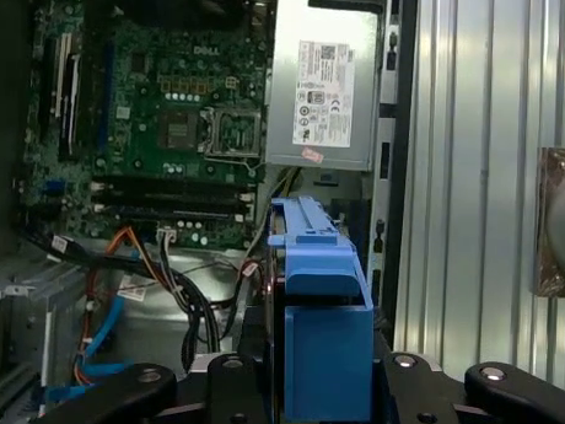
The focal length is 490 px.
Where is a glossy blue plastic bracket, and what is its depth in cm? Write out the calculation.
Pixel: (328, 337)
Opposite edges: (285, 313), (371, 305)
Size in pixels = √((371 - 285)² + (313 - 305)²) = 86 px
Real size ≈ 2.1 cm
Depth = focal length · real size / size in pixels = 490 · 2.1 / 86 = 12.0 cm
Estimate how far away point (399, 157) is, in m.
0.348
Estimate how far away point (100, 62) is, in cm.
46.8
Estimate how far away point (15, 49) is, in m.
0.461
